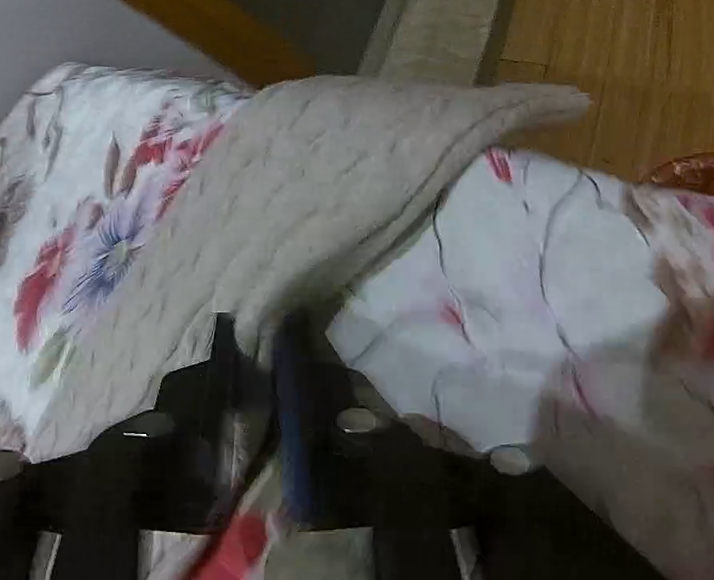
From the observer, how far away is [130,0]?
375 mm

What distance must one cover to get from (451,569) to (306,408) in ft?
0.128

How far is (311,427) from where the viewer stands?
0.080 m

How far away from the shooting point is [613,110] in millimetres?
582

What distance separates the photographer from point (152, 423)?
0.251 feet

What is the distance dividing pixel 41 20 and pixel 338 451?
459 millimetres

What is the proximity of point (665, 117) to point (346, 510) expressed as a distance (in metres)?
0.672

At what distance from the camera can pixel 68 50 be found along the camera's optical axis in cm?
36.0

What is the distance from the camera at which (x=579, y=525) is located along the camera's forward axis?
0.062 m

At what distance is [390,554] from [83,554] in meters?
0.039

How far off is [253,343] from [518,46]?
2.449ft

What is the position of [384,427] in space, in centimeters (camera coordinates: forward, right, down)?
(7.8, 0.5, 2.2)

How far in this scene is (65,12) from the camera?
342 millimetres

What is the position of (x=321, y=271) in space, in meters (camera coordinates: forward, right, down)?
(0.102, -0.007, -0.004)

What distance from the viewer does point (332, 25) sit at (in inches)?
26.46

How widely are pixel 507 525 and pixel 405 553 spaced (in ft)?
0.052

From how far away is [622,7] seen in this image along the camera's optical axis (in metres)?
0.584

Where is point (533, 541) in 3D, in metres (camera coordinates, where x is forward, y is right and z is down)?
(0.060, 0.026, 0.036)
